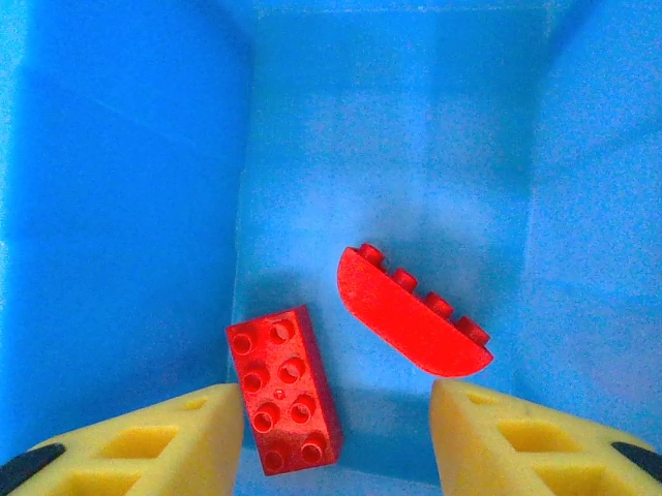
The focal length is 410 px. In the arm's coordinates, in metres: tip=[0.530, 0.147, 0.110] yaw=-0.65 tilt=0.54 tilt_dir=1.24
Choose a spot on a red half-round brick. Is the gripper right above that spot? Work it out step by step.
Red half-round brick: pixel (408, 316)
Going straight down, the gripper lands at: (372, 341)
Error right in the image ~ 0.016 m
Error up in the image ~ 0.014 m
Image right, in the arm's axes = (cos(yaw), sin(yaw)) = (cos(-0.65), sin(-0.65)) = (0.796, -0.605)
Image up, in the arm's axes = (-sin(yaw), cos(yaw)) = (0.605, 0.796)
Move = error right * image right + error up * image up = 0.016 * (0.796, -0.605) + 0.014 * (0.605, 0.796) = (0.021, 0.001) m
Goal = tip + move = (0.530, 0.147) + (0.021, 0.001) = (0.551, 0.148) m
Distance to move = sqrt(0.021**2 + 0.001**2) = 0.021 m
Lined up (within 0.02 m)? 0.021 >= 0.02, so no
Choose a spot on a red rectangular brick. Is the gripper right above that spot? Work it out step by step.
Red rectangular brick: pixel (281, 389)
Going straight down, the gripper lands at: (372, 341)
Error right in the image ~ -0.036 m
Error up in the image ~ -0.016 m
Image right, in the arm's axes = (cos(yaw), sin(yaw)) = (cos(-0.65), sin(-0.65)) = (0.796, -0.605)
Image up, in the arm's axes = (-sin(yaw), cos(yaw)) = (0.605, 0.796)
Move = error right * image right + error up * image up = -0.036 * (0.796, -0.605) + (-0.016) * (0.605, 0.796) = (-0.038, 0.009) m
Goal = tip + move = (0.530, 0.147) + (-0.038, 0.009) = (0.492, 0.156) m
Distance to move = sqrt((-0.038)**2 + 0.009**2) = 0.039 m
Lined up (within 0.02 m)? 0.039 >= 0.02, so no
